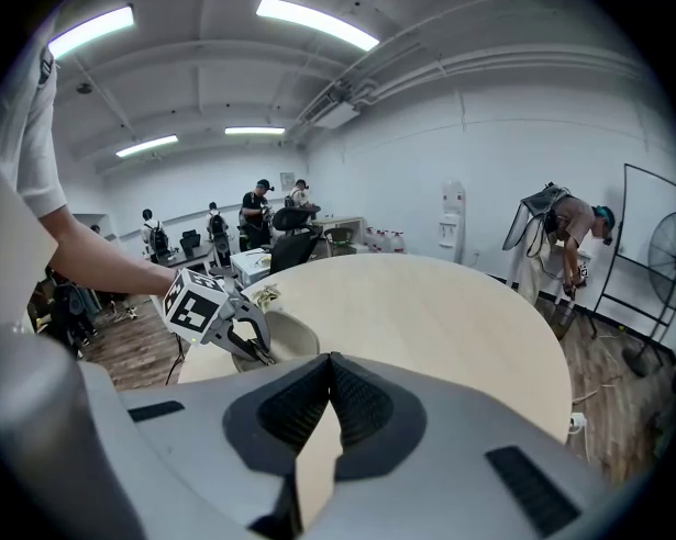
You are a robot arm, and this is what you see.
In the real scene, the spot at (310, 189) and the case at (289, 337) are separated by 514 cm, point to point.
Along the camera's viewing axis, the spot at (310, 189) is 470 cm out.
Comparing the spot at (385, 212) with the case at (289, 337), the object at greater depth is the spot at (385, 212).
